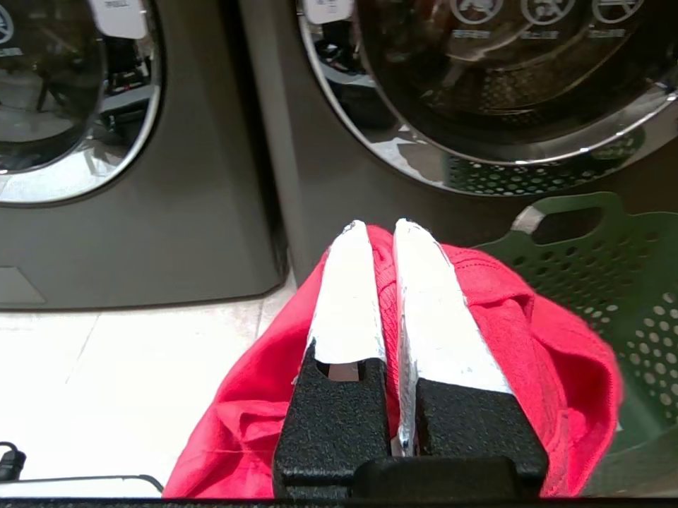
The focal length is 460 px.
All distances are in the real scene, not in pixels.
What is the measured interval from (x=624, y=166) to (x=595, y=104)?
10.0 centimetres

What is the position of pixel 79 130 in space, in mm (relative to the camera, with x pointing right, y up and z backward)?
(-361, 172, -642)

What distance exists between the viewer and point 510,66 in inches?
21.16

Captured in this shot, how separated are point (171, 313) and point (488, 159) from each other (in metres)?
0.666

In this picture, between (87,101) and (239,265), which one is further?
(239,265)

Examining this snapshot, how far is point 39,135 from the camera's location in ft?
2.139

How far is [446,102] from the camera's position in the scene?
57.4 cm

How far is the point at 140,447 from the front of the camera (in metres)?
0.744

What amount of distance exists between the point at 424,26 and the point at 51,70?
467 mm

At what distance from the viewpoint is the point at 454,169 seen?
62.2 centimetres

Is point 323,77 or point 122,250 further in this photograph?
point 122,250

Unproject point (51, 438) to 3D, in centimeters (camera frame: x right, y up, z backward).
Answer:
(-47.7, -30.6, -76.2)

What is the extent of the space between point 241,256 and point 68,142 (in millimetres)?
318

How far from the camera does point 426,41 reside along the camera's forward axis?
0.522 m

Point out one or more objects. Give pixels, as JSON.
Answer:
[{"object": "red garment", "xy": [546, 353]}]

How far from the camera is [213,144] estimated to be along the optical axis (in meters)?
0.666

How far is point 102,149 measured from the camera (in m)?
0.649
